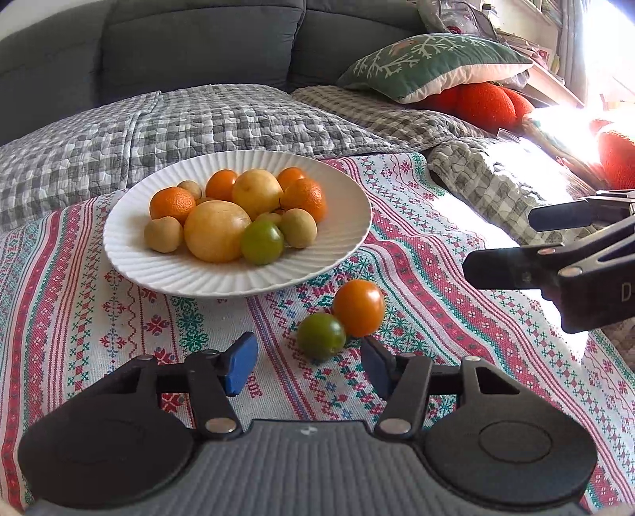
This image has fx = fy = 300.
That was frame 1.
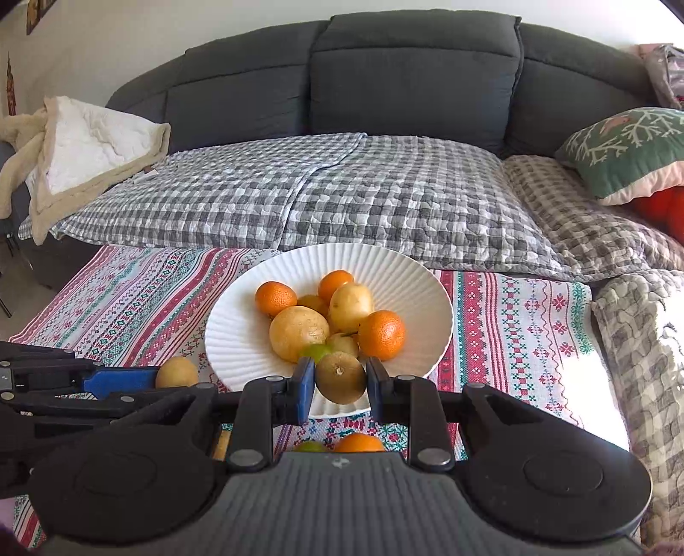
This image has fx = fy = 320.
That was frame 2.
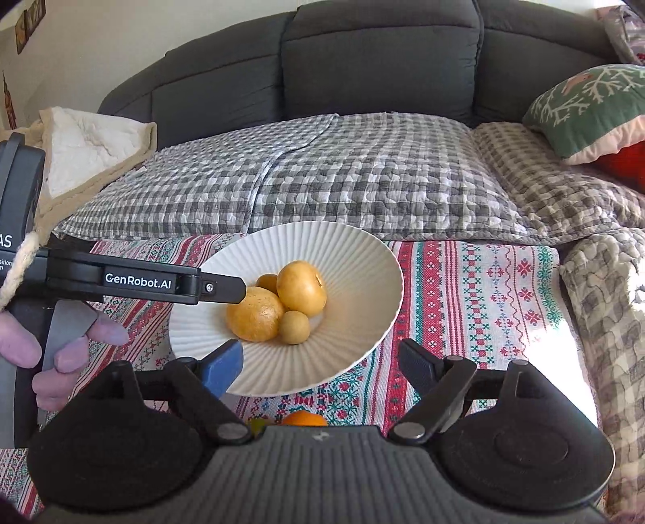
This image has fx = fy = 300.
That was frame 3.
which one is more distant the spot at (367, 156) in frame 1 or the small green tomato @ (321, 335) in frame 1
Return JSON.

{"estimate": "spot at (367, 156) in frame 1"}

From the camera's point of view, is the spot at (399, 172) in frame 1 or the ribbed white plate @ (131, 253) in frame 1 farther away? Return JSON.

{"estimate": "spot at (399, 172) in frame 1"}

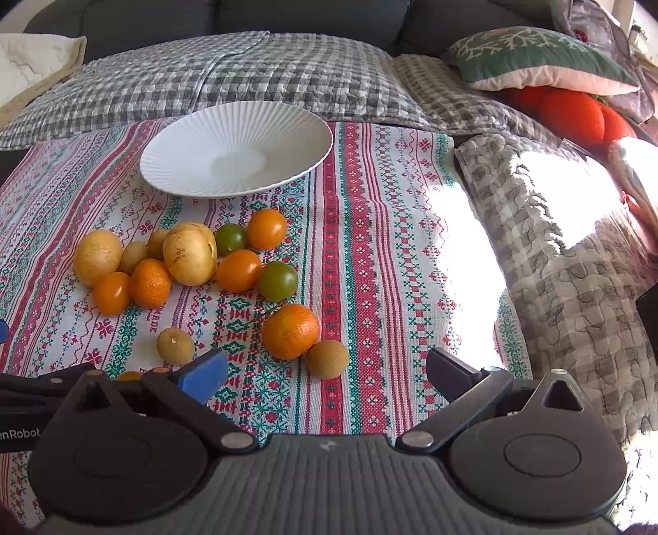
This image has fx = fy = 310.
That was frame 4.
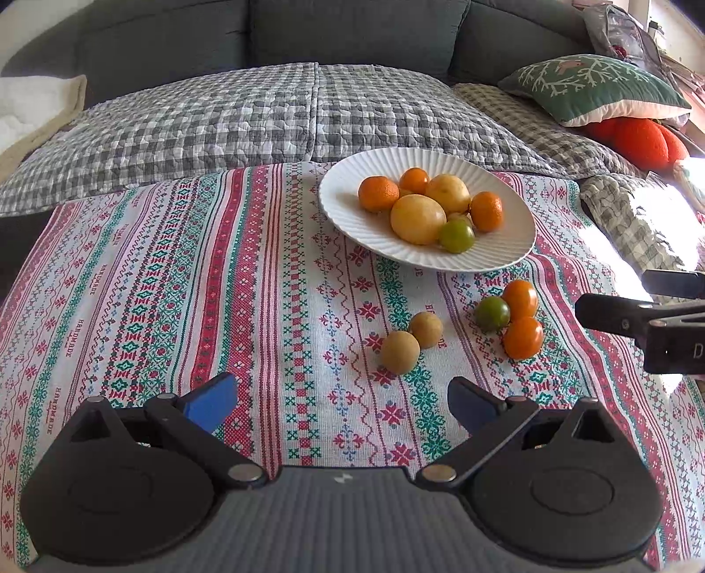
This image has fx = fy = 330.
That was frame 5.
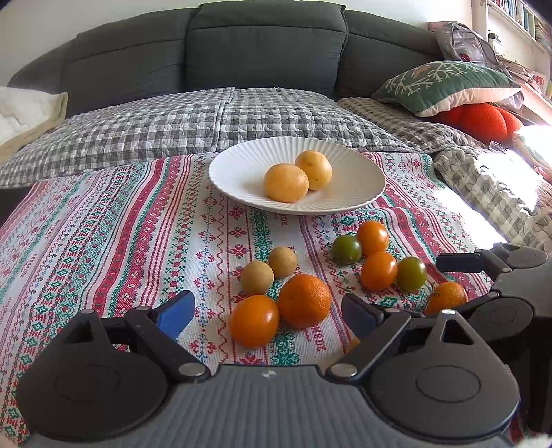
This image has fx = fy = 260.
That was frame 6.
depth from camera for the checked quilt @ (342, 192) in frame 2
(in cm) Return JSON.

{"estimate_cm": 42.7}

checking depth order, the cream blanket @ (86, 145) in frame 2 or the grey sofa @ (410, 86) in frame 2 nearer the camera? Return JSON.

{"estimate": "grey sofa"}

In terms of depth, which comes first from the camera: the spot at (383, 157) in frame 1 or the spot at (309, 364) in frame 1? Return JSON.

{"estimate": "spot at (309, 364) in frame 1"}

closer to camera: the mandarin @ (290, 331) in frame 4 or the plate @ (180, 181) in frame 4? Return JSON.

{"estimate": "mandarin"}

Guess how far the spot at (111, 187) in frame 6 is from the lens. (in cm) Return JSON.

{"estimate_cm": 33.8}

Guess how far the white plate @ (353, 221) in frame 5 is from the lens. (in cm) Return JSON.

{"estimate_cm": 27.6}

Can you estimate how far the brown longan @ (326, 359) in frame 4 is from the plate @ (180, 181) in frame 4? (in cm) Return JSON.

{"estimate_cm": 22.5}

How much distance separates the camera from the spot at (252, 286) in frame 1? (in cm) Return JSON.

{"estimate_cm": 15.6}

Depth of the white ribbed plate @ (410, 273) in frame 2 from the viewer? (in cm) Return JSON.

{"estimate_cm": 30.3}

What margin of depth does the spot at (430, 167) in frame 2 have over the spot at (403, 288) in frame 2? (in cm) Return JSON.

{"estimate_cm": 22.5}

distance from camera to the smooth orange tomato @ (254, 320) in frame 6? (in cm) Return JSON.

{"estimate_cm": 15.5}

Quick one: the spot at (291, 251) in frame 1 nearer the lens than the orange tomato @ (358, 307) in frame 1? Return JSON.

{"estimate": false}

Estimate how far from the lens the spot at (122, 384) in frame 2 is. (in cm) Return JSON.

{"estimate_cm": 14.7}

